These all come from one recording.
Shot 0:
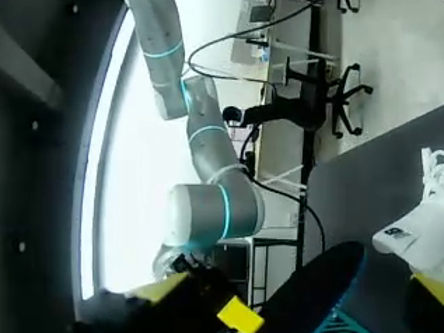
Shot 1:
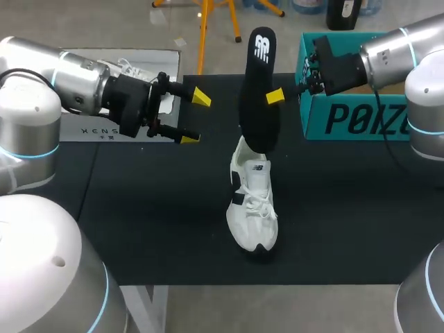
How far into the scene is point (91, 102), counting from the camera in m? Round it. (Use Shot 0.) About 3.0 m.
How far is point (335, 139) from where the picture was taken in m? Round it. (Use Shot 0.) It's about 2.7 m away.
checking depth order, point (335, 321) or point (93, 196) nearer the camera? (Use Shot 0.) Point (335, 321) is nearer the lens.
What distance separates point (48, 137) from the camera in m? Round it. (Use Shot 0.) 3.0 m, roughly.
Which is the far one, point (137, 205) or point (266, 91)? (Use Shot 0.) Point (137, 205) is farther.
